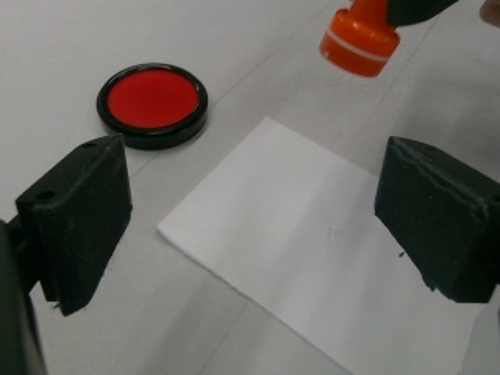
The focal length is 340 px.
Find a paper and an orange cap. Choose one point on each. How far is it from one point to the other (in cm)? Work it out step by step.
Paper: at (275, 224), depth: about 18.1 cm
Orange cap: at (361, 39), depth: about 11.7 cm
Difference in the image plane: about 7.4 cm
Depth difference = 18.1 - 11.7 = 6.4 cm
Total distance = sqrt(difference in the image plane^2 + depth difference^2) = sqrt(7.4^2 + 6.4^2) = 9.8 cm
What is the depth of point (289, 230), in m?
0.180
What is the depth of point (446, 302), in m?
0.163
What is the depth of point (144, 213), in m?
0.179
